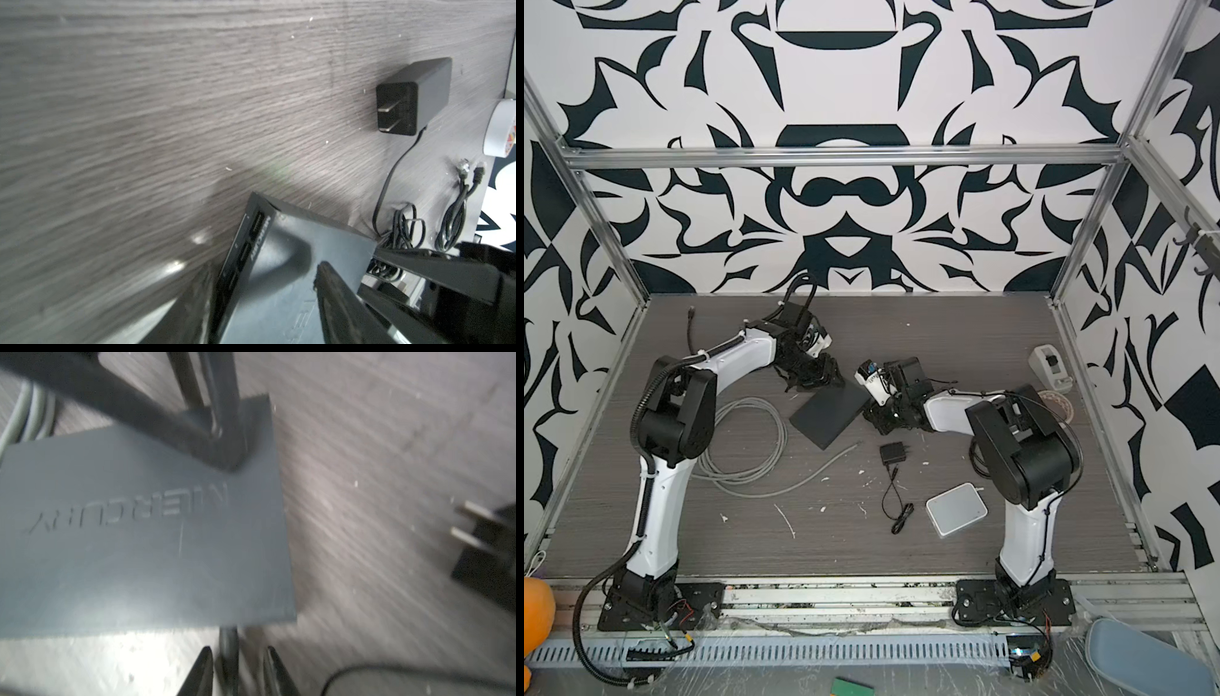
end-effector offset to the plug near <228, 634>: Left: 0.4 cm; up: 0.6 cm; forward: 0.6 cm
